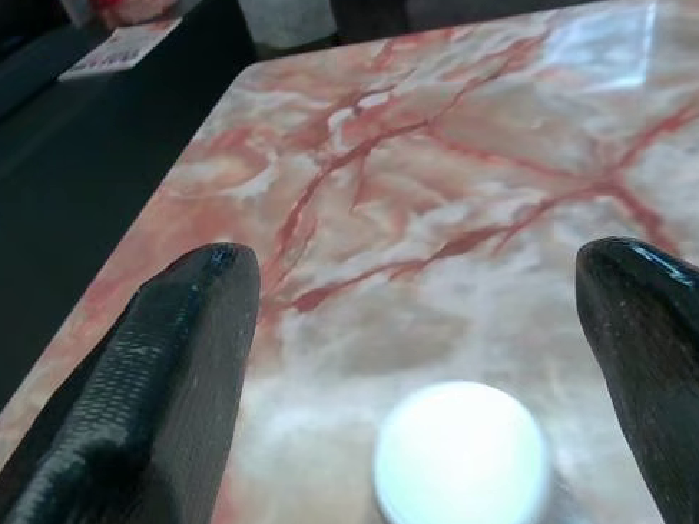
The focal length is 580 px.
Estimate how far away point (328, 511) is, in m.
0.230
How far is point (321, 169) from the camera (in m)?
0.437
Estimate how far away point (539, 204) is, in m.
0.345
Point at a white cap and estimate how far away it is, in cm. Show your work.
Position in the image: (464, 480)
Endpoints: (374, 472), (553, 472)
Apparent size = 553 - 374 = 179 px
True size ~ 2.8 cm
Distance = focal length * true size / apparent size = 580 * 2.8 / 179 = 9.1 cm
